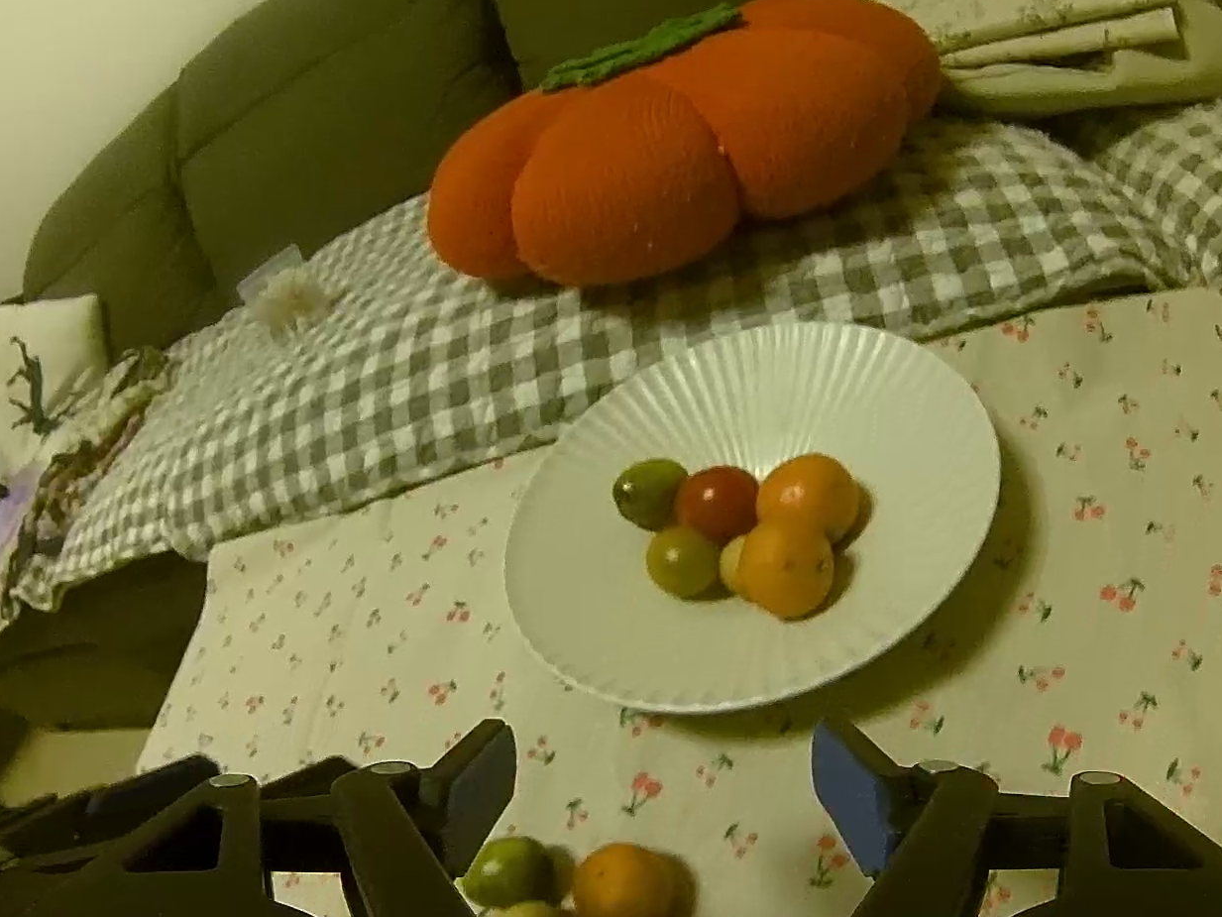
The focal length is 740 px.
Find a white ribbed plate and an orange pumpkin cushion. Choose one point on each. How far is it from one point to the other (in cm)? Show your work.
White ribbed plate: pixel (764, 357), depth ≈ 35.4 cm
Orange pumpkin cushion: pixel (665, 159), depth ≈ 34.0 cm
Gap across the image ≈ 11.5 cm
Depth gap = 35.4 - 34.0 = 1.4 cm
Total distance = sqrt(gap across the image^2 + depth gap^2) = sqrt(11.5^2 + 1.4^2) = 11.6 cm
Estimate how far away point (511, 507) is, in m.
0.413
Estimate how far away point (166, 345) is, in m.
0.974
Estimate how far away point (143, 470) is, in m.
0.600
